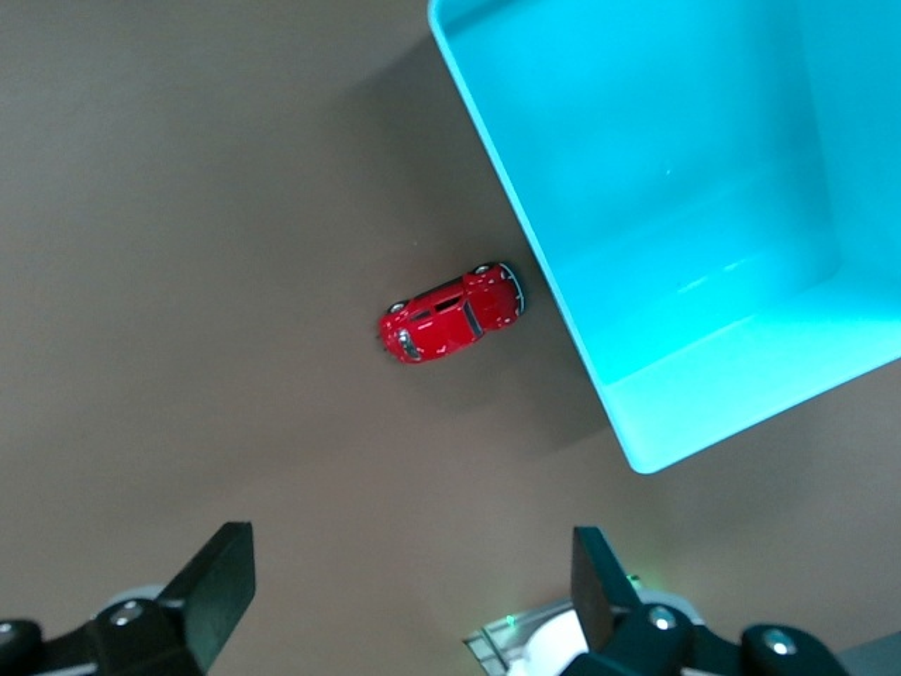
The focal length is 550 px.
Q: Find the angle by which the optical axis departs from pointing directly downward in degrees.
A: approx. 24°
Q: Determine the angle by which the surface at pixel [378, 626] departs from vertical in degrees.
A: approx. 90°
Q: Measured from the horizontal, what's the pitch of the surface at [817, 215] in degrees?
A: approx. 2°
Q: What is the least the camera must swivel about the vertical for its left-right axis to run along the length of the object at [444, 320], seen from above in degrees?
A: approx. 24°
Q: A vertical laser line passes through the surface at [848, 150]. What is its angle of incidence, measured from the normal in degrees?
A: approx. 81°
